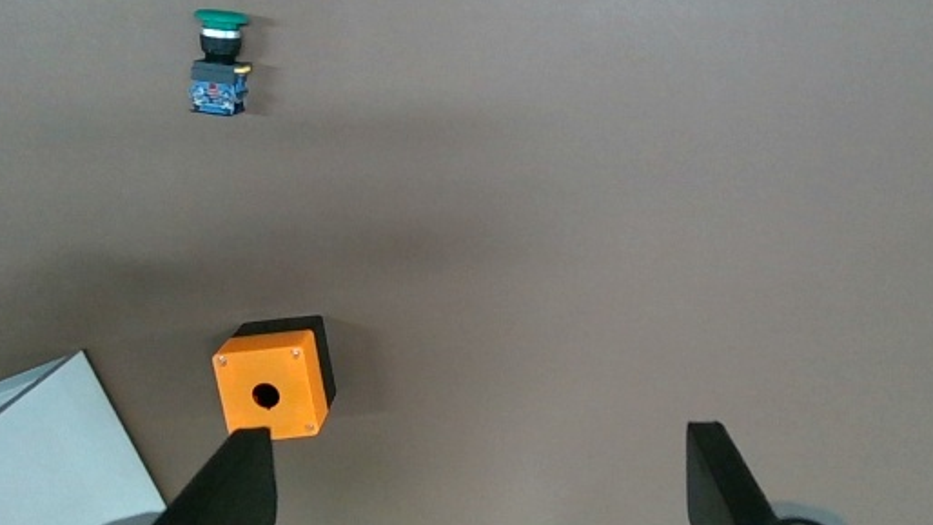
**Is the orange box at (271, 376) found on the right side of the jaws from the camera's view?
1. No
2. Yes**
1.

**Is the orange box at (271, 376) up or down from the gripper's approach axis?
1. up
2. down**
2.

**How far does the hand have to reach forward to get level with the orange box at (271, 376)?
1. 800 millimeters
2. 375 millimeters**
2.

